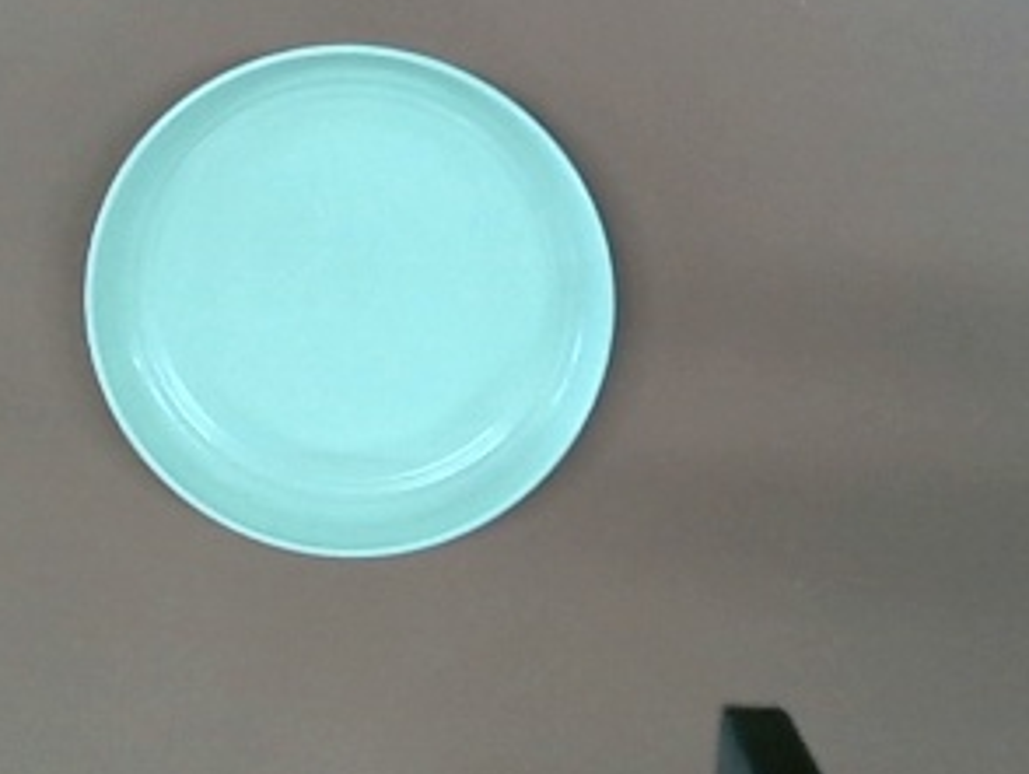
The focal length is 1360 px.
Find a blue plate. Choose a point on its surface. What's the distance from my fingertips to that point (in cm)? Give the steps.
Where the fingertips would meet: at (332, 737), depth ≈ 16.4 cm
Blue plate: at (348, 264), depth ≈ 52.5 cm
Forward = object depth - fingertip depth = 52.5 - 16.4 = 36.1 cm
Right of the fingertips ≈ -1.8 cm
Down from the fingertips ≈ -5.2 cm
Straight-line distance = √(forward² + right² + down²) = √(36.1² + (-1.8)² + (-5.2)²) = 36.5 cm
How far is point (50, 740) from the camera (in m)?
0.58
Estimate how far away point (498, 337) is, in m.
0.53
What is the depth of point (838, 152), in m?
0.52
